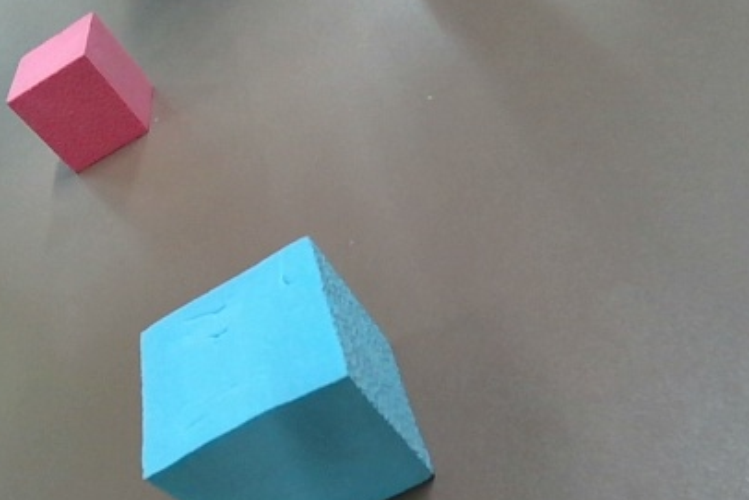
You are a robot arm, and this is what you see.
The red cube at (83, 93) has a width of 8.3 cm.
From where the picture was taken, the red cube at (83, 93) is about 43.0 cm away.
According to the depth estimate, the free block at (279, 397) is 18.4 cm from the camera.
